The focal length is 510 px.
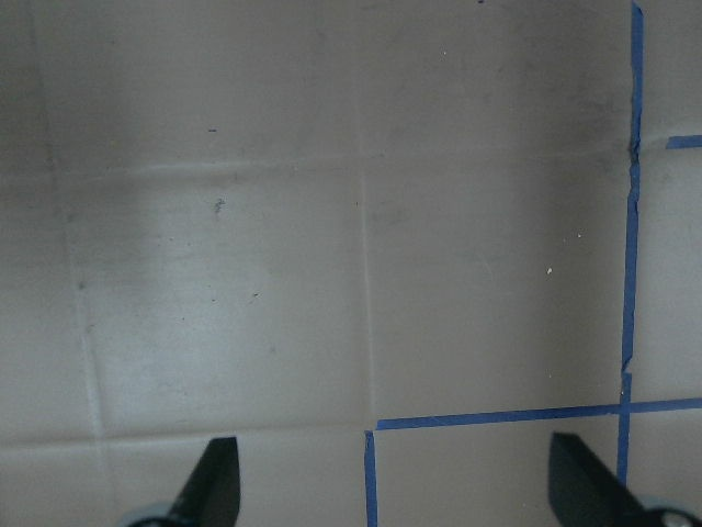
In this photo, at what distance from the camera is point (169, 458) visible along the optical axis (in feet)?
1.53

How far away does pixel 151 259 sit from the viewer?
0.43 m

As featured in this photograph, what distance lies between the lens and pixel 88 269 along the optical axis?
0.43 meters

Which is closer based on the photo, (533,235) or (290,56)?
(290,56)

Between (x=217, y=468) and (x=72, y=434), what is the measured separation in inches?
16.26

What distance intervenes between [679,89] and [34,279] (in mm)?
566

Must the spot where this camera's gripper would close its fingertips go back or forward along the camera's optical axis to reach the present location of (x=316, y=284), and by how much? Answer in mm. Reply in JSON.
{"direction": "forward", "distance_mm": 283}

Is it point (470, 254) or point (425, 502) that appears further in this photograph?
point (425, 502)

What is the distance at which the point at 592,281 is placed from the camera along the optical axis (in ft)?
1.47

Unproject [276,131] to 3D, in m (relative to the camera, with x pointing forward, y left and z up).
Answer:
(0.420, 0.063, 0.109)

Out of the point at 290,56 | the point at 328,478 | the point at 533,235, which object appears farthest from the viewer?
the point at 328,478

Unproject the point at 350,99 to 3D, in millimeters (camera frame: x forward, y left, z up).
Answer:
(417, 2, 134)

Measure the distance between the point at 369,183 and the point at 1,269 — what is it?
0.32 meters

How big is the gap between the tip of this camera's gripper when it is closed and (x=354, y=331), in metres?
0.29

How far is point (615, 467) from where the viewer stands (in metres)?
0.48

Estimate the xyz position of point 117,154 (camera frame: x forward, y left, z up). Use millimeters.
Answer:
(421, 194, 90)

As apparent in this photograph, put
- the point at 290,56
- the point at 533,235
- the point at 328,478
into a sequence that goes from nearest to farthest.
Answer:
1. the point at 290,56
2. the point at 533,235
3. the point at 328,478

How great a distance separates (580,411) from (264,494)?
0.30m

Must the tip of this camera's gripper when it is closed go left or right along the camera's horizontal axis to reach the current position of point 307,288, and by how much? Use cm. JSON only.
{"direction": "left", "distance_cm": 5.1}

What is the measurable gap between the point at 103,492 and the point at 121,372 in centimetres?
11.9

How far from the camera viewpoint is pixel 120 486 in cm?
46.9

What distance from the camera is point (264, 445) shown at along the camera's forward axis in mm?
467

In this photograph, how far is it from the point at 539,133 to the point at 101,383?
436 mm

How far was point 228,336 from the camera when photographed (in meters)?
0.45

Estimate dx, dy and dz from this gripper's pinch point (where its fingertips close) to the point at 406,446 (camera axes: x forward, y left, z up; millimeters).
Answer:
(311, -37, -111)

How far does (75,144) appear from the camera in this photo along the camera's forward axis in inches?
16.48
